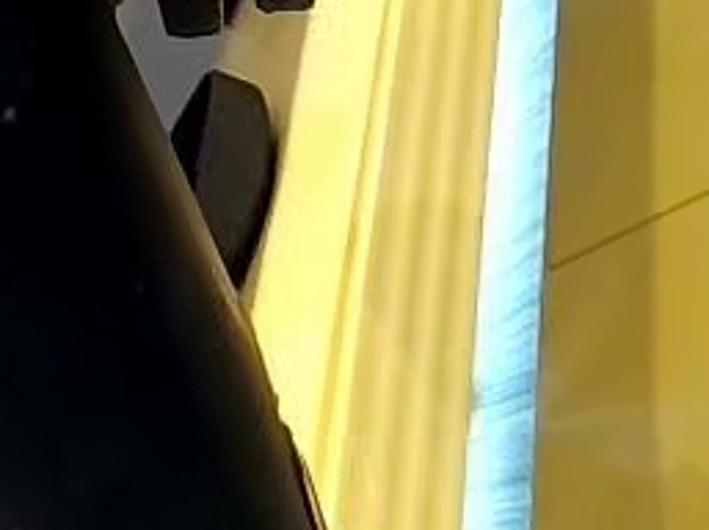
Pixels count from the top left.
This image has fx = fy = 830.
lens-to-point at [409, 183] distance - 30.7 cm
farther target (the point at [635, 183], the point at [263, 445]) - the point at [635, 183]
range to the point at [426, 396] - 27.6 cm
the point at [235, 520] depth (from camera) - 7.7 cm
